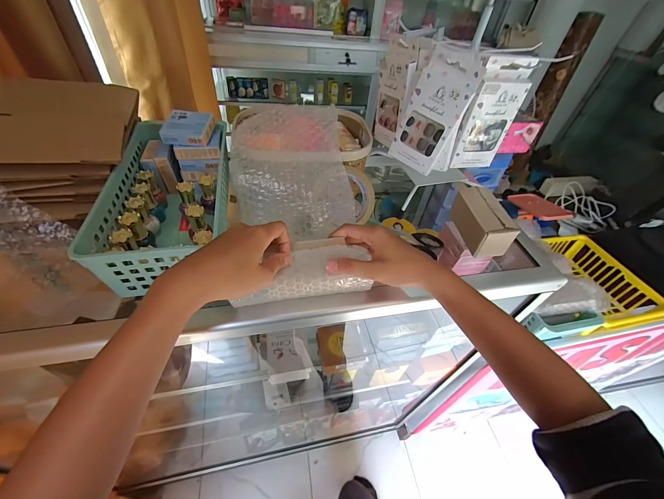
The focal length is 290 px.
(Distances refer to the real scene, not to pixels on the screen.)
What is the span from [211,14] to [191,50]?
641 millimetres

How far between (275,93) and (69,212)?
1.562m

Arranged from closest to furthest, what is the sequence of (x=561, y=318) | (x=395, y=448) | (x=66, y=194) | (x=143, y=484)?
(x=66, y=194) < (x=561, y=318) < (x=143, y=484) < (x=395, y=448)

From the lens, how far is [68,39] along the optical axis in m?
0.581

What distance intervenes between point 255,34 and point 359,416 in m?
1.906

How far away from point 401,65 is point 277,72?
1.493 metres

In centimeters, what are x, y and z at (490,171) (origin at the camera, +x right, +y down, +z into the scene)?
(38.5, -18.9, 69.4)

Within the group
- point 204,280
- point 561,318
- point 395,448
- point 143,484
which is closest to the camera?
point 204,280

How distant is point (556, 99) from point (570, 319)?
205.5 cm

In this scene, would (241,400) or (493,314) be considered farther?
(241,400)

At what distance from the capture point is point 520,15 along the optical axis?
5.589ft

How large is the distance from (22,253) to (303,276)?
0.340 meters

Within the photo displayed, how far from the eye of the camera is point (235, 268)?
25.0 cm

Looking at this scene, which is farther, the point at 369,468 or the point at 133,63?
the point at 369,468

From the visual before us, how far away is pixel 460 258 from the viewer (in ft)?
1.731

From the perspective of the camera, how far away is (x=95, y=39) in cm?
77.7

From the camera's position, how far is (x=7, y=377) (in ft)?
1.664

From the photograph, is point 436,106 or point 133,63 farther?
point 133,63

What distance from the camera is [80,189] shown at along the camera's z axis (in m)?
0.360

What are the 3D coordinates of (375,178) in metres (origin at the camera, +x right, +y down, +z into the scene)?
(0.318, -0.516, 2.095)

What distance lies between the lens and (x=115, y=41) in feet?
2.582

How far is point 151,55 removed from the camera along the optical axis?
0.844 meters

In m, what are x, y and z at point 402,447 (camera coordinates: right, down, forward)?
(0.282, 0.791, 1.143)
